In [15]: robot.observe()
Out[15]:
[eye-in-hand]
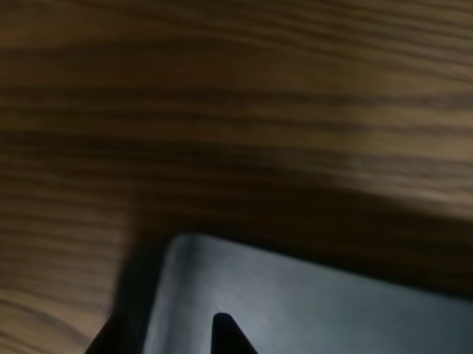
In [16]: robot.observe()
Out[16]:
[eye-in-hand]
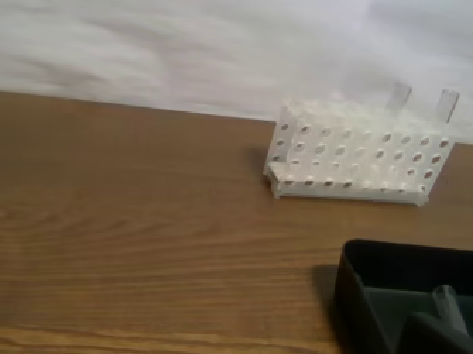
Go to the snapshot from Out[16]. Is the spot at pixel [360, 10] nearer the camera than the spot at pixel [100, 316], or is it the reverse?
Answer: The spot at pixel [100, 316]
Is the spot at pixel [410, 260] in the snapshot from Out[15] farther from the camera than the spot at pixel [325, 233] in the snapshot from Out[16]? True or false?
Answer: False
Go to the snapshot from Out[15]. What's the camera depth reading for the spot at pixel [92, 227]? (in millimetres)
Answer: 186 millimetres
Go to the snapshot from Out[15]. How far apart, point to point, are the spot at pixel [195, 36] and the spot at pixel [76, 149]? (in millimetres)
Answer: 67 millimetres
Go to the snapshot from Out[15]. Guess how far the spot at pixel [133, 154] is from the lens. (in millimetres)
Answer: 183 millimetres
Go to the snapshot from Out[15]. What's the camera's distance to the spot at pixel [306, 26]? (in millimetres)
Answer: 182 millimetres
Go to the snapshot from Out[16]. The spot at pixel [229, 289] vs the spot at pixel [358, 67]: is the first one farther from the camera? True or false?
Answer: False
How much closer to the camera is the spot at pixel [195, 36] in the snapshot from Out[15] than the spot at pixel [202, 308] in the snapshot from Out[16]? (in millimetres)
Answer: 156 millimetres
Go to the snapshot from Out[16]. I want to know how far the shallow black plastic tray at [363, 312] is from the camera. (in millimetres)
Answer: 326 millimetres
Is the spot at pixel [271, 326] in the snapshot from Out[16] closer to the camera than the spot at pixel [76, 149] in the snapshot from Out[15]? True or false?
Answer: False
